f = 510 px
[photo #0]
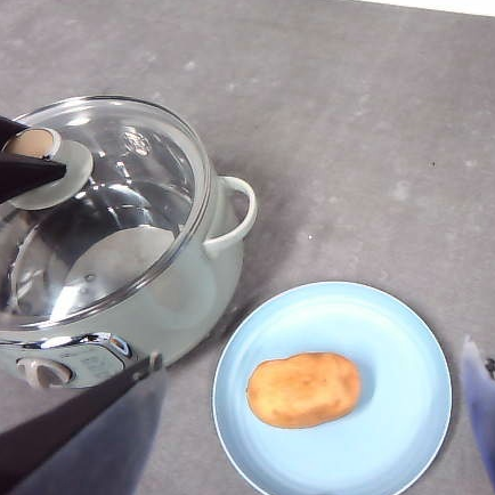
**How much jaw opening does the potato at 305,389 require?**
5.8 centimeters

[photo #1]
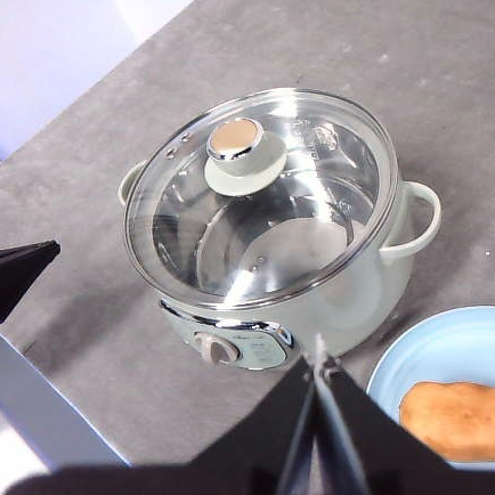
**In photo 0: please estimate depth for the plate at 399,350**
46.2 centimeters

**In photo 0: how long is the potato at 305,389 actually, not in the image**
9.2 centimeters

